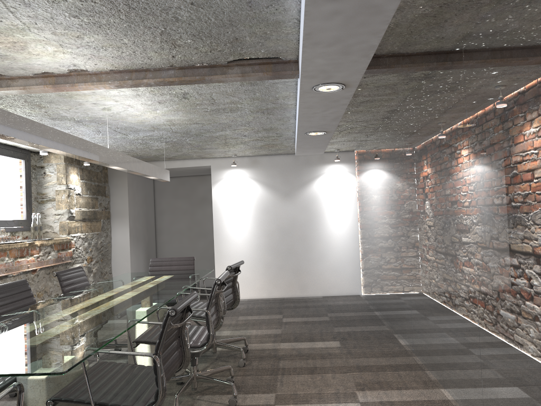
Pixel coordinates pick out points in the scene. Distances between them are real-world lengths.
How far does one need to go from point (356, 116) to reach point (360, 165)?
6.67 feet

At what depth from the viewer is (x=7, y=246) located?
4.50 meters

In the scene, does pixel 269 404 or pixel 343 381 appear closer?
pixel 269 404

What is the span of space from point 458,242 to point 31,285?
14.0ft

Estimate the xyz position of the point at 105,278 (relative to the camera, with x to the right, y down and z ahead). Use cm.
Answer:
(-242, 111, 688)

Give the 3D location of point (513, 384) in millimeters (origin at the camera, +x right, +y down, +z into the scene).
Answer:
(1117, 834, 2152)

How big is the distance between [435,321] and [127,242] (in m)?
5.07

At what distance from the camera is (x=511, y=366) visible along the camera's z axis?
2.17 metres

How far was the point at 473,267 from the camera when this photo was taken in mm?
2577

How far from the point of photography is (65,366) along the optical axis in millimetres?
1704

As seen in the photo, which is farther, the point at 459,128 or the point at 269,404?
the point at 269,404

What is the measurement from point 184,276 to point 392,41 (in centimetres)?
272

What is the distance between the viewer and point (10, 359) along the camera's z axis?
183 centimetres

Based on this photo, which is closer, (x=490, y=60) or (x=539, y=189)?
(x=539, y=189)

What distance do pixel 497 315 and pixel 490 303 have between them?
0.29 feet

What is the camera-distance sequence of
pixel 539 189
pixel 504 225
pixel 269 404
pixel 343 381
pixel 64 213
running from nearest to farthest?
pixel 539 189 < pixel 504 225 < pixel 269 404 < pixel 343 381 < pixel 64 213

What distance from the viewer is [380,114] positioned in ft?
14.7

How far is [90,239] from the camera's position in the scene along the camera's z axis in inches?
251

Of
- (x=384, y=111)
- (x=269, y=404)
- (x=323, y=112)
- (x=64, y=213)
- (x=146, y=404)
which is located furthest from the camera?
(x=64, y=213)

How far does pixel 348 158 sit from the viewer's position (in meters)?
7.02

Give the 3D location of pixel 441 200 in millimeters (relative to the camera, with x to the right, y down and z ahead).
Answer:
(1120, -16, 3070)

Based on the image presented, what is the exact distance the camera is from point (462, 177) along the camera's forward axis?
268cm

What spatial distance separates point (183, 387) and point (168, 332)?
3.22 ft
